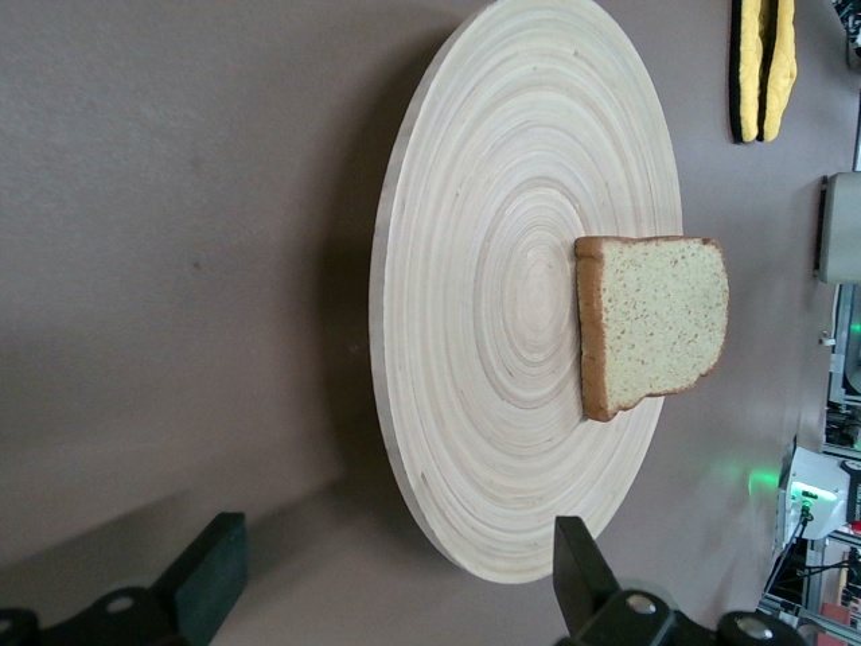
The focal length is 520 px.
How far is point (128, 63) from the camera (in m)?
0.144
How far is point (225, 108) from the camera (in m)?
0.166
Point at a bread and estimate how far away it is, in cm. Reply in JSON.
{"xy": [653, 295], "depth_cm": 34.2}
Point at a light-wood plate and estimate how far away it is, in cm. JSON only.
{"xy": [533, 147], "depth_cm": 27.3}
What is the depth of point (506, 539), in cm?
26.1
